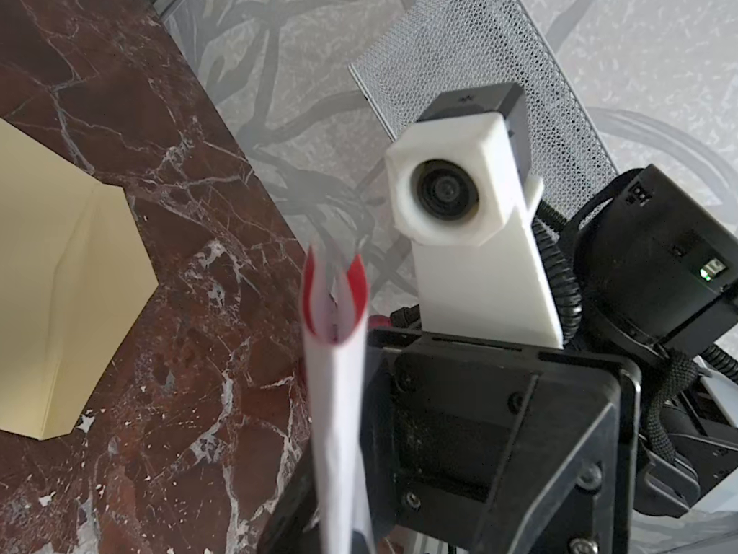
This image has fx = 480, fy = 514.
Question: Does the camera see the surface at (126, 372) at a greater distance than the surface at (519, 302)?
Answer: yes

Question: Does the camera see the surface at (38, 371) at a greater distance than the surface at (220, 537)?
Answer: no

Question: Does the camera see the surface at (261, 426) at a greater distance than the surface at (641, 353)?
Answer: yes

